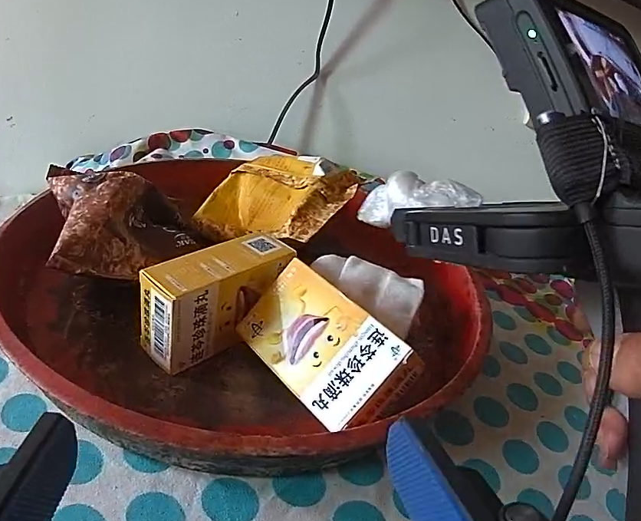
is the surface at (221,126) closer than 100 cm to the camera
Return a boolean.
True

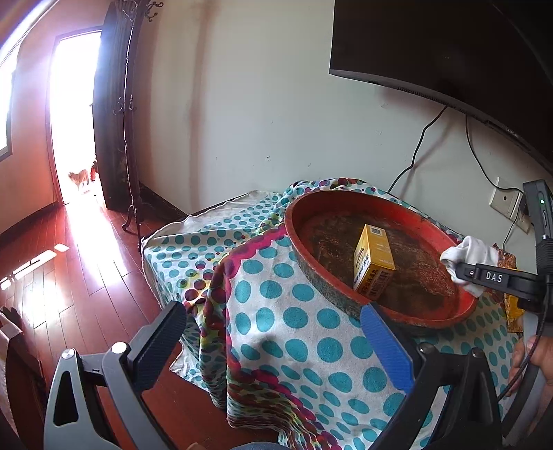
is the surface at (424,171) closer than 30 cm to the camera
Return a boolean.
False

